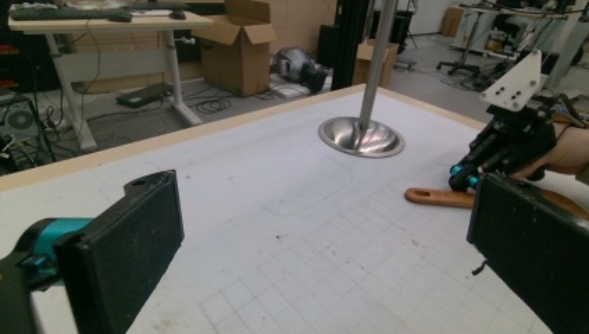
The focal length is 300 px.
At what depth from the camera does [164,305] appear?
0.801ft

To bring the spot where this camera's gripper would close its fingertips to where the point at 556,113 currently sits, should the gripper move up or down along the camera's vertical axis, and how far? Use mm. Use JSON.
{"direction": "up", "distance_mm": 73}

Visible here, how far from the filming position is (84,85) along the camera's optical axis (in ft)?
7.351

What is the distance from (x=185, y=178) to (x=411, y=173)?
1.048ft

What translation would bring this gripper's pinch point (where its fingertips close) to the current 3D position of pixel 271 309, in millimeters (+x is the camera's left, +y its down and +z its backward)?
(29, 110, -135)

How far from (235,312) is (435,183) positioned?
32.1 centimetres

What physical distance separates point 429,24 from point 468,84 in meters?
1.746

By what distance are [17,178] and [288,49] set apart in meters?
2.603

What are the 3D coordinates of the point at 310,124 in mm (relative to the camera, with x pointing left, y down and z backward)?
(-29, -79, -563)

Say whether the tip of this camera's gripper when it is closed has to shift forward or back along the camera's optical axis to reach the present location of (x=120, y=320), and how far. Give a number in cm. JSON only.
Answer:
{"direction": "back", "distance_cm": 5.5}

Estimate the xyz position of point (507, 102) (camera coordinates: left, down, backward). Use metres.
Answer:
(-0.246, -0.075, -0.345)

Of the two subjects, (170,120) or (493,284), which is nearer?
(493,284)

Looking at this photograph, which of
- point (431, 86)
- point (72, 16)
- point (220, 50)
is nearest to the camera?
point (72, 16)

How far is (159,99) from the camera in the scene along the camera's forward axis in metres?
2.208

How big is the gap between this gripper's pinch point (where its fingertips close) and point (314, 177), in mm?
304

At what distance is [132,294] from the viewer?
63 millimetres

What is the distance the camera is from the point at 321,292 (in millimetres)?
265

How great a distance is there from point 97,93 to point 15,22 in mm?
1234

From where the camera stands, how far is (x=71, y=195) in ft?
1.139

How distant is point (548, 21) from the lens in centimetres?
301.5

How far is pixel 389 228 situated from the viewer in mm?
340

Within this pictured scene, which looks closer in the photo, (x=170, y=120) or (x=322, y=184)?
(x=322, y=184)

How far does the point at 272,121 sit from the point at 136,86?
227.4 centimetres

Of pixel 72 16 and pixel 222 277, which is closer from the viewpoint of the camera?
pixel 222 277

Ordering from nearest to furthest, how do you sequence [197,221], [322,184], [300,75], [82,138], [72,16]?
[197,221] < [322,184] < [72,16] < [82,138] < [300,75]

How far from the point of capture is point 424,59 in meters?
3.895

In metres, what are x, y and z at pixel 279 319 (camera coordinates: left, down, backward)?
(0.012, 0.122, -0.242)
